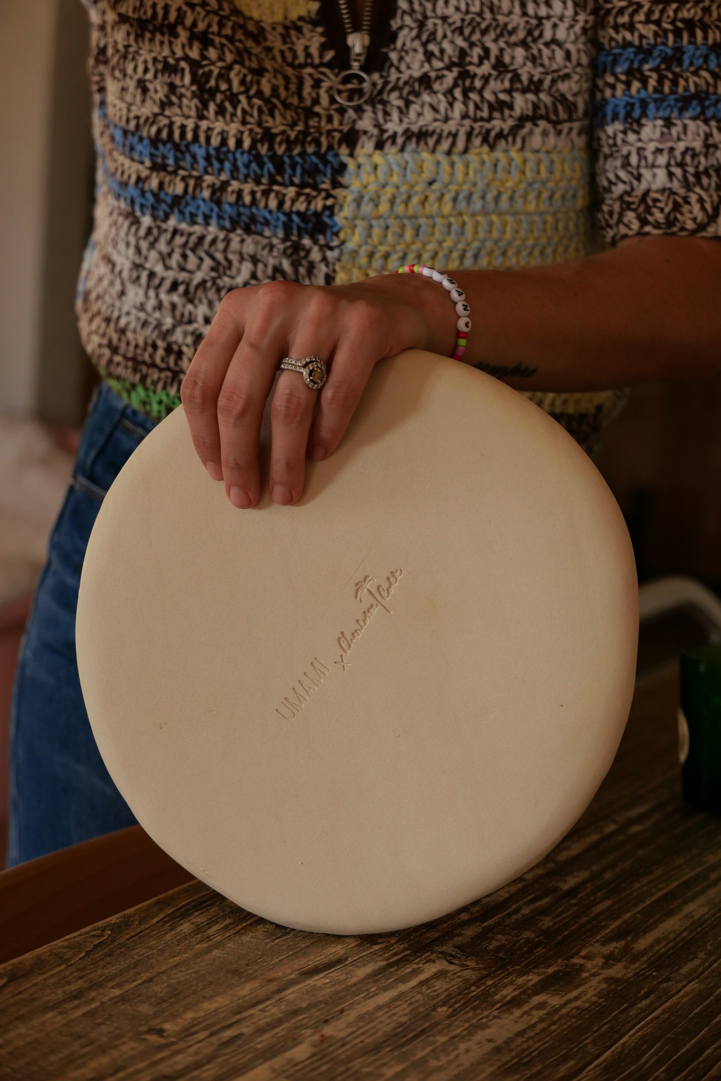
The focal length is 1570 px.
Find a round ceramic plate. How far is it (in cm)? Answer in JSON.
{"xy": [362, 653], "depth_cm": 62.7}
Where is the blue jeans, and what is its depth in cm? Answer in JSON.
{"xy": [50, 662], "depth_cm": 91.2}
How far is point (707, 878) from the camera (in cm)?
70.8
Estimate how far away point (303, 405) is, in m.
0.614
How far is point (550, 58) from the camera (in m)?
0.772
